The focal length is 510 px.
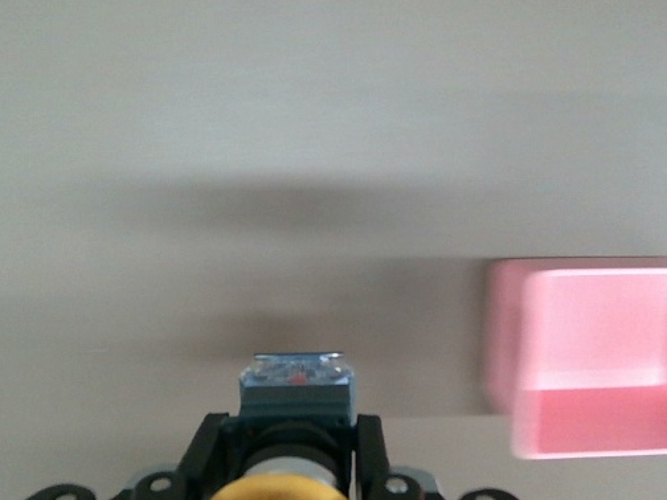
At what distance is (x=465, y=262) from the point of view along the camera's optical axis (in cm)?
33.9

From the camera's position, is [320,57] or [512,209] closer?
[320,57]

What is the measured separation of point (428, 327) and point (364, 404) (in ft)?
0.224

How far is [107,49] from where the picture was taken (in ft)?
0.988

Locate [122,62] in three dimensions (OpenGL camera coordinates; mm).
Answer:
(-125, 111, -303)

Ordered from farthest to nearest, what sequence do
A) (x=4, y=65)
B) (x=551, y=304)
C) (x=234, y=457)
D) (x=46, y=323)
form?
(x=551, y=304) → (x=46, y=323) → (x=4, y=65) → (x=234, y=457)

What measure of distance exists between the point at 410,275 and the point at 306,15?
17.4cm

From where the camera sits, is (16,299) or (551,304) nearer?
(16,299)

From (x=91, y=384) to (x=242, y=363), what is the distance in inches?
3.89

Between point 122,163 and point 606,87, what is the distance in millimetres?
309

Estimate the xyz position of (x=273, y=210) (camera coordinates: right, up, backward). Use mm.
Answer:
(-38, 24, -323)

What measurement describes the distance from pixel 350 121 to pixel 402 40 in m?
0.058

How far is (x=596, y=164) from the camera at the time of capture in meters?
0.337

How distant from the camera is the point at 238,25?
0.306 meters

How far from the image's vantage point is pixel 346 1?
1.014ft

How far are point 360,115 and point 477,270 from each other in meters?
0.127

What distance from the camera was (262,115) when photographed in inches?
12.37

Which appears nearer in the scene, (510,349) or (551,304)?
(510,349)

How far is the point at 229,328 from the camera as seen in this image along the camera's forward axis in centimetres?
33.2

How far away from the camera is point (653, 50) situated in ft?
1.078

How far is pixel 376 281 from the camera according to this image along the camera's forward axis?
33.6 centimetres

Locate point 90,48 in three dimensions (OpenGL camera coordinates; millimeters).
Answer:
(-143, 119, -300)

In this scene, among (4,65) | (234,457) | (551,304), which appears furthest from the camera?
(551,304)
